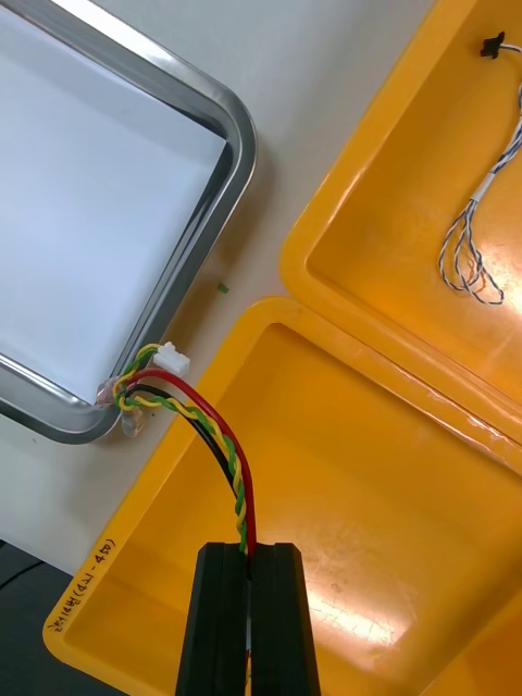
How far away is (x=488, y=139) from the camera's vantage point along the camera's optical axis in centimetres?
27.2

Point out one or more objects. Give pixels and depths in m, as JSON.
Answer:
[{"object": "metal tray", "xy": [237, 136], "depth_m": 0.254}]

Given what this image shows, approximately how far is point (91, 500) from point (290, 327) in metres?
0.23

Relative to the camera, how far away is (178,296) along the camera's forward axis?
0.907ft

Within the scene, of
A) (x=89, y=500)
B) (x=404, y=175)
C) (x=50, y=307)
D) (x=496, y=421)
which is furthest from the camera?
(x=89, y=500)

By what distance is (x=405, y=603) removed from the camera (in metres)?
0.36

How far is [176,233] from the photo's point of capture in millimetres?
293

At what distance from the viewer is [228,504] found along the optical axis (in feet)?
1.13

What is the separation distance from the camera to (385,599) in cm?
36.2

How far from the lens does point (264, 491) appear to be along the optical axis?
340mm

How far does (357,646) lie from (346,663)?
2.1 centimetres

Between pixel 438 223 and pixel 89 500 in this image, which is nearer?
pixel 438 223

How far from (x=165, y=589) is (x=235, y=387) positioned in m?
0.20

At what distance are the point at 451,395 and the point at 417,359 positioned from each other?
31 millimetres

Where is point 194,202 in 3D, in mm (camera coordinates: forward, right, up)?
(287, -39, 97)

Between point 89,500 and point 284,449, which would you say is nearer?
point 284,449

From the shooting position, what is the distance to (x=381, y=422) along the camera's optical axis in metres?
0.32

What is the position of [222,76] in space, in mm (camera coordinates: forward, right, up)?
(272, -19, 173)
